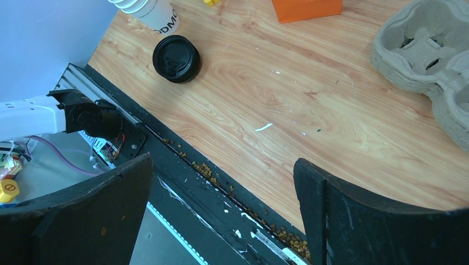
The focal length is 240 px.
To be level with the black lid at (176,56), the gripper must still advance 35.5 centimeters.
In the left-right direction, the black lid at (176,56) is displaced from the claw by 11.2 centimeters to the left.
